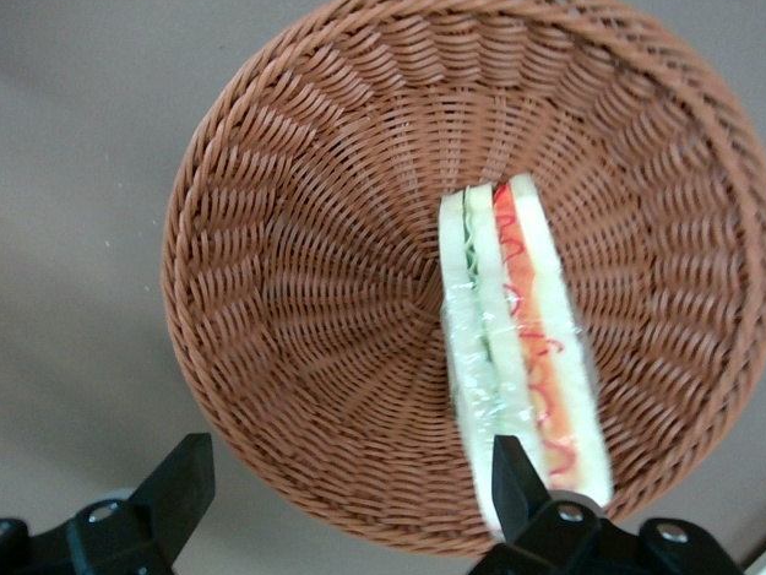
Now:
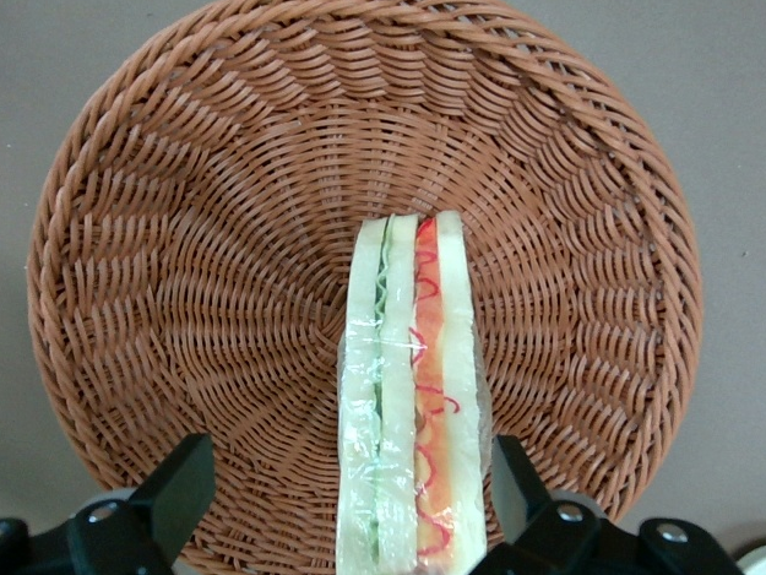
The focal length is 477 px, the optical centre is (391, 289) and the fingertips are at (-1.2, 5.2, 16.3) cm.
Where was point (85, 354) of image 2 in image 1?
[216, 353]
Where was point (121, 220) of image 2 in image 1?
[229, 232]
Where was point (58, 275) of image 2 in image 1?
[187, 287]
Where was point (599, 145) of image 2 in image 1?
[658, 87]
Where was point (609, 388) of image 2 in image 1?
[695, 316]
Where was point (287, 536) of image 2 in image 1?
[408, 492]
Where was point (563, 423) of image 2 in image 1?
[652, 357]
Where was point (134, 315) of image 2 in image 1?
[247, 315]
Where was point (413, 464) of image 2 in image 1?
[531, 399]
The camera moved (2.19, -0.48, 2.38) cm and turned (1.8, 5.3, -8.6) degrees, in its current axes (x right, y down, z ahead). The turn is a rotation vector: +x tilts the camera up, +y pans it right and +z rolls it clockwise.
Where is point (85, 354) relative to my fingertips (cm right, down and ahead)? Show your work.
Match in image 1: (216, 353)
Lens distortion: small
Corrected for the turn = (216, 353) rotated by (-1.8, -5.3, 8.6) degrees = (154, 340)
Disparity in x = 154 - 85 = 69 px
Pixels from centre = 154 - 391 = -237 px
Depth = (focal length · move right - pixels from centre · move ahead) / disparity = (477 · 2.19 - (-237) · 2.38) / 69 = (1044.63 - (-564.06)) / 69 = 1608.69 / 69 = 23.3 cm
Right of the camera ≈ -15.2 cm
Down from the camera ≈ 3.2 cm
From the fingertips = (right, down, depth) - fingertips = (-15.2, 3.2, 23.3) - (-1.2, 5.2, 16.3) = (-14.0, -2.0, 7.0) cm
Between the fingers? no
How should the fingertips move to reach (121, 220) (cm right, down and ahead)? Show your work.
Match in image 1: (229, 232)
Lens distortion: small
Corrected for the turn = (229, 232) rotated by (-1.8, -5.3, 8.6) degrees = (189, 218)
Disparity in x = 189 - 121 = 68 px
Pixels from centre = 189 - 391 = -202 px
Depth = (focal length · move right - pixels from centre · move ahead) / disparity = (477 · 2.19 - (-202) · 2.38) / 68 = (1044.63 - (-480.76)) / 68 = 1525.39 / 68 = 22.4 cm
Right of the camera = (x - centre x) · depth / focal length = (121 - 391) · 22.4 / 477 = -12.7 cm
Down from the camera = (y - centre y) · depth / focal length = (220 - 289) · 22.4 / 477 = -3.2 cm
From the fingertips = (right, down, depth) - fingertips = (-12.7, -3.2, 22.4) - (-1.2, 5.2, 16.3) = (-11.5, -8.4, 6.1) cm
Between the fingers? no
